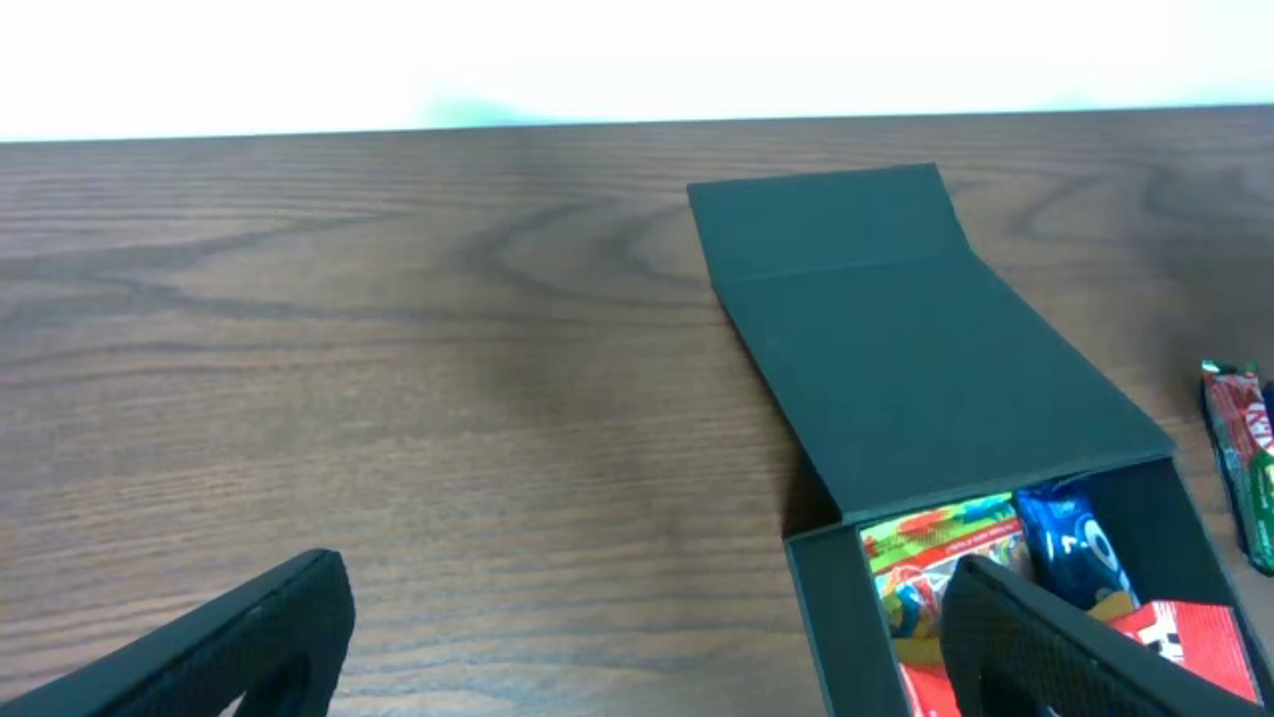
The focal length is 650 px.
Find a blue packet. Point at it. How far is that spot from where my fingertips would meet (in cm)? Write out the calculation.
Where the fingertips would meet: at (635, 588), depth ≈ 9.5 cm
Blue packet: at (1081, 574), depth ≈ 35.0 cm
Forward = object depth - fingertip depth = 35.0 - 9.5 = 25.5 cm
Right of the fingertips ≈ 24.1 cm
Down from the fingertips ≈ 8.4 cm
Straight-line distance = √(forward² + right² + down²) = √(25.5² + 24.1² + 8.4²) = 36.1 cm
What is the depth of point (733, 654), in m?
0.346
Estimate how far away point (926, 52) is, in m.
0.474
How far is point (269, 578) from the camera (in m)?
0.081
